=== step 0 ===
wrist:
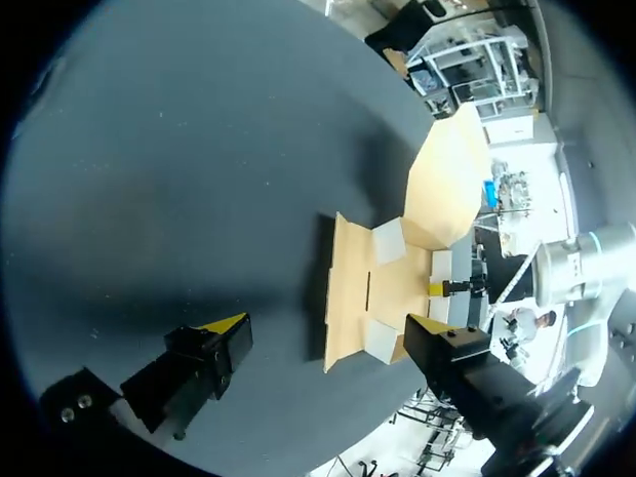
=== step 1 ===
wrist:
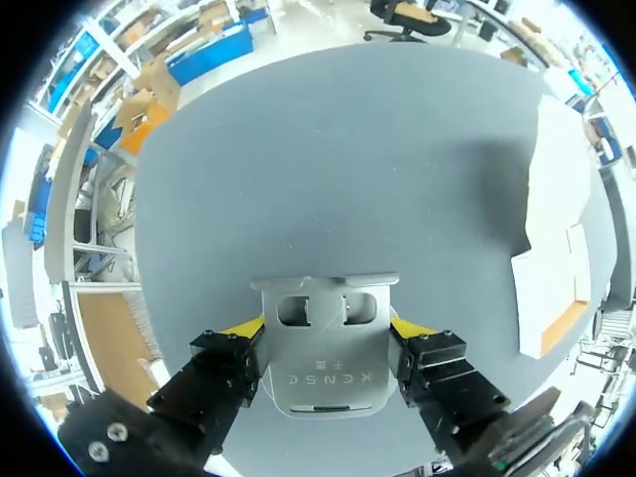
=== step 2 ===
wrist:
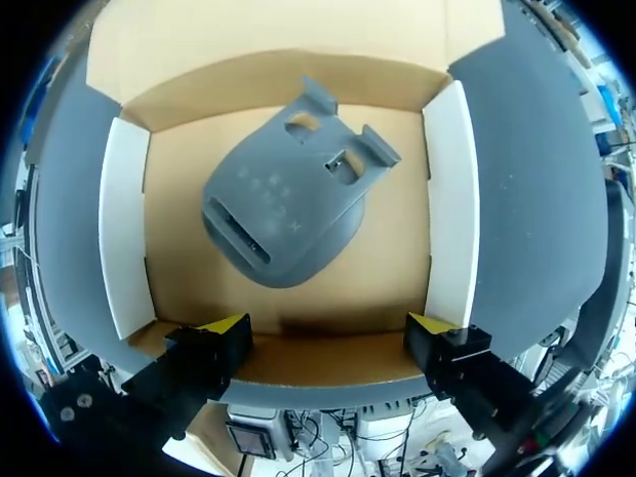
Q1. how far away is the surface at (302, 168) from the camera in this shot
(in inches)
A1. 4.4 inches.

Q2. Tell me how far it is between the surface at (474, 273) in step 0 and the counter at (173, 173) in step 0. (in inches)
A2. 52.0 inches.

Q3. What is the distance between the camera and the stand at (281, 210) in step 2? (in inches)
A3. 4.5 inches.

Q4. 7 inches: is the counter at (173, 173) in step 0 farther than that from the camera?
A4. Nope.

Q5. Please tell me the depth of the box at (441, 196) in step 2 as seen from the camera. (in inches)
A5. 4.2 inches.

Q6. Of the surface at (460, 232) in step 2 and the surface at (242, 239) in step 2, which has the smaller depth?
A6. The surface at (460, 232) in step 2.

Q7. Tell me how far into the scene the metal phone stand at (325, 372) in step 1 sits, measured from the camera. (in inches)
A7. 3.7 inches.

